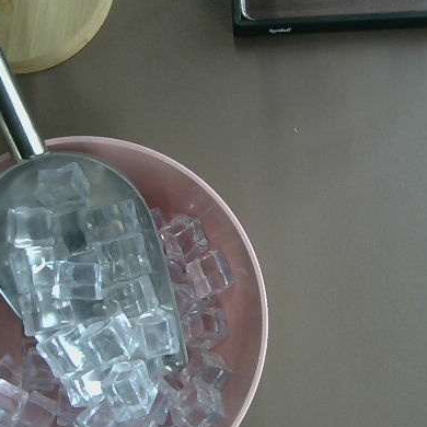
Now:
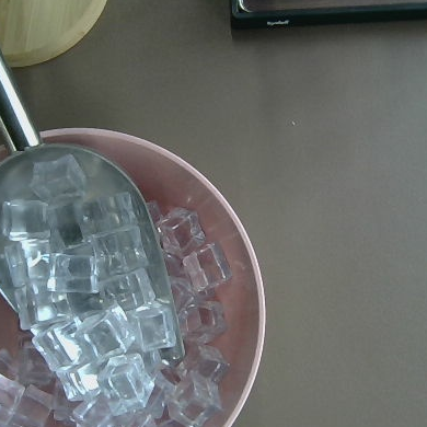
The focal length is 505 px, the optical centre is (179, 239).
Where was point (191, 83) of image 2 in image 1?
[193, 90]
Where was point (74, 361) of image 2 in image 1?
[78, 368]
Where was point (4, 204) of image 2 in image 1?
[9, 211]
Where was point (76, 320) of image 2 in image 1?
[80, 326]
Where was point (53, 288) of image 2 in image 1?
[57, 295]
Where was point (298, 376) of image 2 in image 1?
[300, 381]
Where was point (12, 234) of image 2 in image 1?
[17, 241]
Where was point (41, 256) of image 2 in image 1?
[45, 263]
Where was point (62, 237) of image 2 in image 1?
[67, 244]
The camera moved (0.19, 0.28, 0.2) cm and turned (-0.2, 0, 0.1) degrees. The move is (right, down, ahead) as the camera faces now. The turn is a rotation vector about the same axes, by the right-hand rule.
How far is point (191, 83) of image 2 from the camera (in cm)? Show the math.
Match in image 1: (193, 90)
Lens distortion: small
With the camera's turn undone = (193, 90) rotated by (0.2, 0, -0.1) degrees = (193, 88)
Parallax in y = 88 - 83 = 5 px, too small to triangulate
Estimated depth ≈ 37.2 cm
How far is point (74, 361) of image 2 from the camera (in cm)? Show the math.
Match in image 1: (78, 368)
Lens distortion: small
With the camera's turn undone = (78, 368) rotated by (0.2, 0, -0.1) degrees = (78, 366)
Parallax in y = 366 - 361 = 5 px, too small to triangulate
Estimated depth ≈ 27.8 cm
